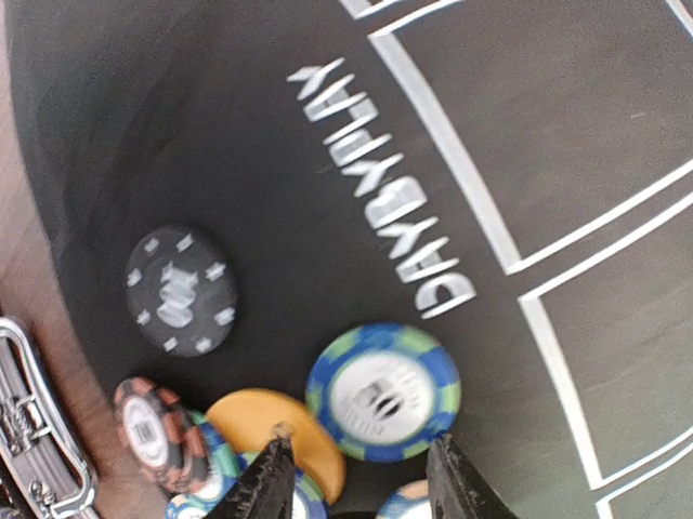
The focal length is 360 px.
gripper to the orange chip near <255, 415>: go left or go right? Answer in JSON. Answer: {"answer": "left"}
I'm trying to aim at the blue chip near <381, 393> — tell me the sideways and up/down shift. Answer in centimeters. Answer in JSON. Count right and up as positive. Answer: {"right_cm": 1, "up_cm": 2}
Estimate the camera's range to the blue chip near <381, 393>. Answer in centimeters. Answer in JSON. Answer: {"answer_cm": 9}
